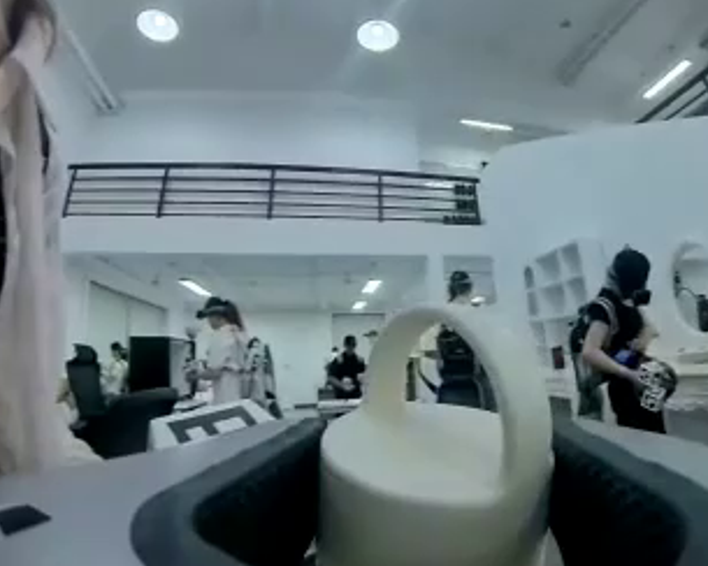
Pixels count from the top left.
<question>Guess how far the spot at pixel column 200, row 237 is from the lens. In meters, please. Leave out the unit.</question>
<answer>4.46</answer>
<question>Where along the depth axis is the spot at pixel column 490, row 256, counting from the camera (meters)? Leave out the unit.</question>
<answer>4.56</answer>
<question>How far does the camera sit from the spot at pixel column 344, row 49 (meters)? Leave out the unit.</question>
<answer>5.06</answer>
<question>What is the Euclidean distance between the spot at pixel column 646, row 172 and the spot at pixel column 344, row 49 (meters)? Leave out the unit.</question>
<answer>4.94</answer>
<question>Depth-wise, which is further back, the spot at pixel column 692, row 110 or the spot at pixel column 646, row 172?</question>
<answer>spot at pixel column 692, row 110</answer>
